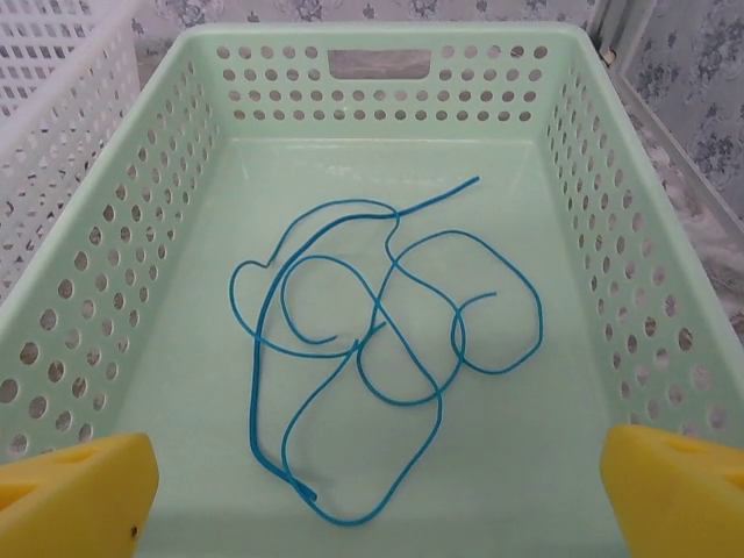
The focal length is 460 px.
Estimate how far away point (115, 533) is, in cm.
8.1
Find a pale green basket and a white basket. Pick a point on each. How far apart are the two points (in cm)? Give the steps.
Pale green basket: at (247, 133), depth ≈ 34.0 cm
White basket: at (68, 63), depth ≈ 22.0 cm
Gap in the image plane ≈ 5.5 cm
Depth gap = 34.0 − 22.0 = 12.0 cm
Distance = √(gap in the image plane² + depth gap²) = √(5.5² + 12.0²) = 13.2 cm
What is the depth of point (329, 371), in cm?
23.1
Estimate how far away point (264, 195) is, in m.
0.308
